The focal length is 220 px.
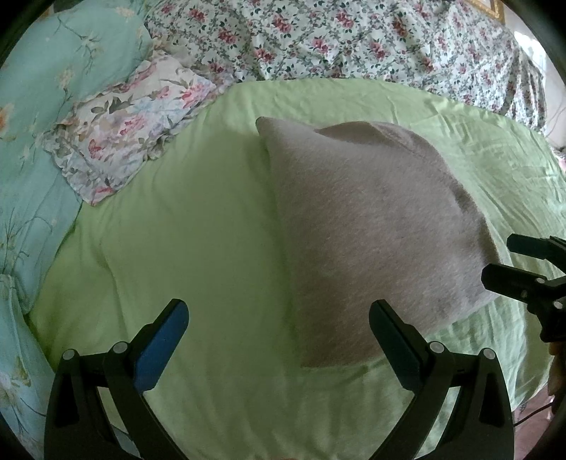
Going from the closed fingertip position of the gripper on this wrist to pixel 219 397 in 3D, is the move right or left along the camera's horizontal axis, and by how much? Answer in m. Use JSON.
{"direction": "left", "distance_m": 0.054}

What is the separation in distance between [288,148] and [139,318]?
0.259m

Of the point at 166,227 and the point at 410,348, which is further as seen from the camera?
the point at 166,227

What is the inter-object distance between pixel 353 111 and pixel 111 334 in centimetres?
53.6

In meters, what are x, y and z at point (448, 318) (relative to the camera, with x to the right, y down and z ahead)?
(0.145, 0.071, 0.134)

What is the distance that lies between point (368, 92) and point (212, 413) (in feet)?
2.051

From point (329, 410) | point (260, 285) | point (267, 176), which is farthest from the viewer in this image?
point (267, 176)

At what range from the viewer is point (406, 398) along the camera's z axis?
0.434 ft

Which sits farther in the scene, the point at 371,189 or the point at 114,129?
the point at 114,129

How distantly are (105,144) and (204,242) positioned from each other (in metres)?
0.299

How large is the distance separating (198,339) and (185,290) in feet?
0.187

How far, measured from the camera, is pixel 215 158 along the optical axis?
12.98 inches

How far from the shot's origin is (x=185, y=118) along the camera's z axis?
0.402 metres

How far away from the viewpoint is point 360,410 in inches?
5.37

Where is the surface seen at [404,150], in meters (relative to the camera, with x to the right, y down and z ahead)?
(0.152, -0.103, 0.217)

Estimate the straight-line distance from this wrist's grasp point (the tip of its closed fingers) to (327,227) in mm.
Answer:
73

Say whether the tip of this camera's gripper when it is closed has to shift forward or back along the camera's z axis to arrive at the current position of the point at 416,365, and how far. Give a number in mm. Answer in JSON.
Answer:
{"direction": "back", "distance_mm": 76}

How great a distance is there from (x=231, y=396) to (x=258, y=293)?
0.345 ft

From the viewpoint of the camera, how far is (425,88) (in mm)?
414

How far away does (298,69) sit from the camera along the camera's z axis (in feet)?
1.460

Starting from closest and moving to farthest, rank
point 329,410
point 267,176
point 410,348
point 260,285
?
point 410,348
point 329,410
point 260,285
point 267,176

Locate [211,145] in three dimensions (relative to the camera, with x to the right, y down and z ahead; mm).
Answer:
(-119, -159, 349)

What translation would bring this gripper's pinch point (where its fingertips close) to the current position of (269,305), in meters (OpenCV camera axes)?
(-0.009, 0.032, 0.069)

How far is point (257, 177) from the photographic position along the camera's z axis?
29.4 centimetres

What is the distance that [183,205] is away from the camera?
28.7 cm

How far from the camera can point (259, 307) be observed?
7.83 inches
